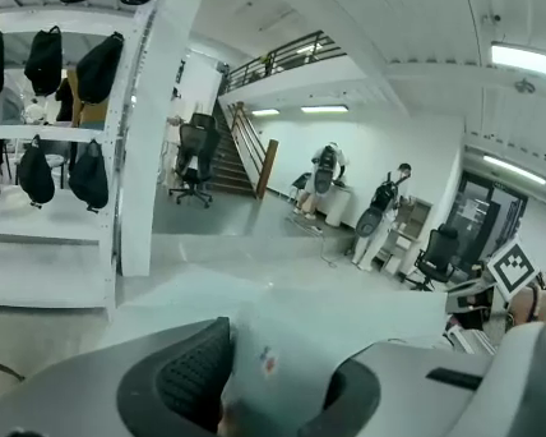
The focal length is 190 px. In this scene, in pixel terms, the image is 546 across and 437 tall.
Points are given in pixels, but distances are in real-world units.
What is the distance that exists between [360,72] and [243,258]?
3047 millimetres

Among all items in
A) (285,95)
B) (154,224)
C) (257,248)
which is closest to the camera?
(154,224)

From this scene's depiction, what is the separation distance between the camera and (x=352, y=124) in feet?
12.359

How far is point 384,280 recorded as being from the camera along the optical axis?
107.54 inches

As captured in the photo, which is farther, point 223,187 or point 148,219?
point 223,187

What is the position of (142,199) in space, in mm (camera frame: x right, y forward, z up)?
(-862, 1101, 134)

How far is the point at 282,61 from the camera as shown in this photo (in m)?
3.895

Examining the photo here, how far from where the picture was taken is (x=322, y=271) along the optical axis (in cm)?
237.0

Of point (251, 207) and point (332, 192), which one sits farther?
point (332, 192)

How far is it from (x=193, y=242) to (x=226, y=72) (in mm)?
6664

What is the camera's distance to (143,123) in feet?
3.077

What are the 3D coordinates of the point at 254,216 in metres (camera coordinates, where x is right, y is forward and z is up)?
(-0.257, 2.705, 0.028)

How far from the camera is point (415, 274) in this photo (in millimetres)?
2898

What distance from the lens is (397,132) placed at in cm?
314.7

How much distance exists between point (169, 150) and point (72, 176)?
2662 millimetres

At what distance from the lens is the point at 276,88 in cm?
378.3

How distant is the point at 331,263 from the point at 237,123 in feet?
13.652

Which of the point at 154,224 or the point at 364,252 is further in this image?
the point at 364,252

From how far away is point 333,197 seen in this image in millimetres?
3783

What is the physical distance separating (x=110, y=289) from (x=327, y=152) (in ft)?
11.554

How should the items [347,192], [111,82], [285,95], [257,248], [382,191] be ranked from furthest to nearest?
[285,95] → [347,192] → [382,191] → [257,248] → [111,82]

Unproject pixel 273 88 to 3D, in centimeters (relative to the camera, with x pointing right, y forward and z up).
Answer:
(9.2, 382.8, 282.2)

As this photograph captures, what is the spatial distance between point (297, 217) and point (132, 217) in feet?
8.942
